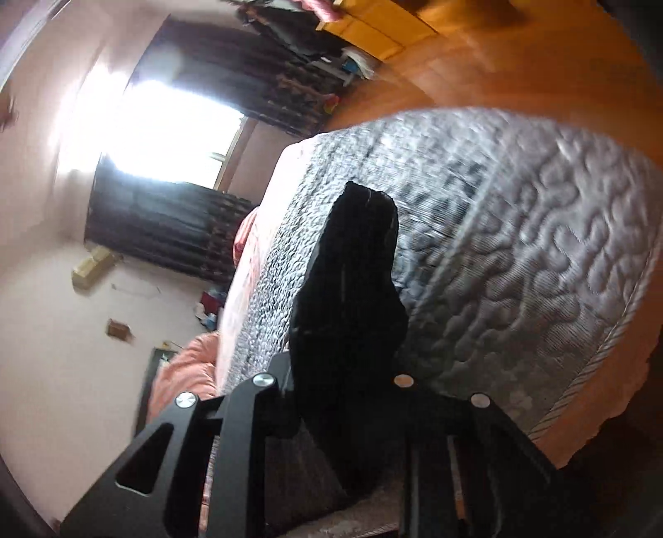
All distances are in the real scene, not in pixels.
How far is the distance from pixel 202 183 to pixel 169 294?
1.504 metres

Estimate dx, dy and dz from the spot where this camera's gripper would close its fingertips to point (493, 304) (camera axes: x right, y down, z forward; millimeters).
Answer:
(134, -9, 50)

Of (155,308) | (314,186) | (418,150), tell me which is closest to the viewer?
(418,150)

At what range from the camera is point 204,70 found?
7.089ft

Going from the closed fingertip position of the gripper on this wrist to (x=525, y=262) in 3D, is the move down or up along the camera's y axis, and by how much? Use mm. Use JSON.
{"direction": "up", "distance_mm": 44}

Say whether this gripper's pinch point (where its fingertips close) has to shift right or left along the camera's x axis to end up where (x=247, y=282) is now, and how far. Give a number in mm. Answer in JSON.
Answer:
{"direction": "left", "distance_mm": 399}

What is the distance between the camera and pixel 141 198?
100.91 inches

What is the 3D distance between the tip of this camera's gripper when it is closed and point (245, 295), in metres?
1.098

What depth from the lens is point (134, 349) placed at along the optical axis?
1823 mm

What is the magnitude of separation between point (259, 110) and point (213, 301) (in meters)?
2.361

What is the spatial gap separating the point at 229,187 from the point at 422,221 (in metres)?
3.209

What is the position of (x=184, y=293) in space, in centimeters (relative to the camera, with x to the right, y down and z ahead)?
(-194.9, 28.7, 297.8)

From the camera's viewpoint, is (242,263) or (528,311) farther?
(242,263)

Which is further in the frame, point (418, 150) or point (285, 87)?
point (285, 87)

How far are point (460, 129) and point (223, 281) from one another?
355.8cm

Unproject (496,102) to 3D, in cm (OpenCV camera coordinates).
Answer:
(64.4, -66.2, 66.7)

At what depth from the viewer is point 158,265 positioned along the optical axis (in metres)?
2.994

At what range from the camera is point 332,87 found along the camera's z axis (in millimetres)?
2676

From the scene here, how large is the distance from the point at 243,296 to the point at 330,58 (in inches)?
92.61

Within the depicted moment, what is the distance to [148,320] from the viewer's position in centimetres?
223.0

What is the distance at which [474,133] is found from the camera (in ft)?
0.732

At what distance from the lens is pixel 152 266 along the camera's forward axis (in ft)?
9.917

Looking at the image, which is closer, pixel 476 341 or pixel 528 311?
pixel 528 311

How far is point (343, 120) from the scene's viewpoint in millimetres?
2220

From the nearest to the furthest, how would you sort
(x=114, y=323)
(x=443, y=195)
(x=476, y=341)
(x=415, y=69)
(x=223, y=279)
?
(x=476, y=341) < (x=443, y=195) < (x=415, y=69) < (x=114, y=323) < (x=223, y=279)

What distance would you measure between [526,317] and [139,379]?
97.75 inches

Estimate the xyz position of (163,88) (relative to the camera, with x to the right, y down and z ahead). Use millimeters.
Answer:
(-2173, -2387, 2105)
